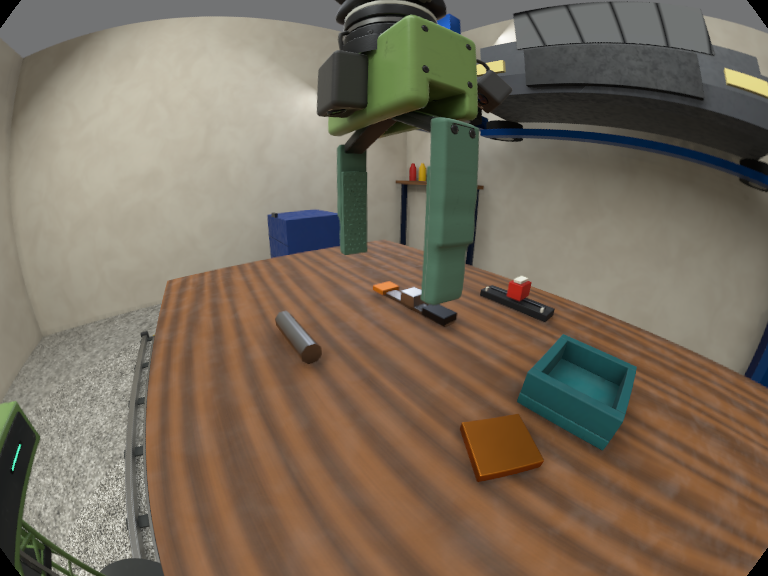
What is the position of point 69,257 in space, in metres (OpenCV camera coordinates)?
(-3.220, -0.312, 1.521)

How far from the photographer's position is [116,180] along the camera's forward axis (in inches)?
66.77

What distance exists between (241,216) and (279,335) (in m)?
2.75

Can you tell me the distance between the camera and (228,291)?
65.5 cm

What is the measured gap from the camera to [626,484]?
16.7cm

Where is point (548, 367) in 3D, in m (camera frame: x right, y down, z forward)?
(0.222, 0.107, 0.321)

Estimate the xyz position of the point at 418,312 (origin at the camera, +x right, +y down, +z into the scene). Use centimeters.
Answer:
(7.0, 5.0, 56.4)

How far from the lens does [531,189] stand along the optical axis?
2469 mm

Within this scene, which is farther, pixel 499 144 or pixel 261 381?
pixel 499 144

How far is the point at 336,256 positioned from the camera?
96.2 centimetres

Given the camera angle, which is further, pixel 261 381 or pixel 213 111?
pixel 213 111

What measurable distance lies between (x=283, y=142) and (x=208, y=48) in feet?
4.91

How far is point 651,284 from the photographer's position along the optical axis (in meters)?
1.66

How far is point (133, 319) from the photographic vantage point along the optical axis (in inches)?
78.89

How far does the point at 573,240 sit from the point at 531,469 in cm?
269.9

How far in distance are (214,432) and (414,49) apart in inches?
15.35

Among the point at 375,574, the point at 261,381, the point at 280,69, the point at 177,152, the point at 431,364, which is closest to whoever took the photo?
the point at 375,574

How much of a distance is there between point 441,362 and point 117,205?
319.9 cm

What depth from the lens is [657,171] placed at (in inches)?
54.48

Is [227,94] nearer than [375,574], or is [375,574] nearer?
[375,574]

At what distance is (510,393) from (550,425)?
76mm

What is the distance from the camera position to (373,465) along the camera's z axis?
9.62 inches

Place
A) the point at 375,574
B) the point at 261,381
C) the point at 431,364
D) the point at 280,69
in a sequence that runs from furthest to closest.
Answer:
the point at 280,69
the point at 431,364
the point at 261,381
the point at 375,574
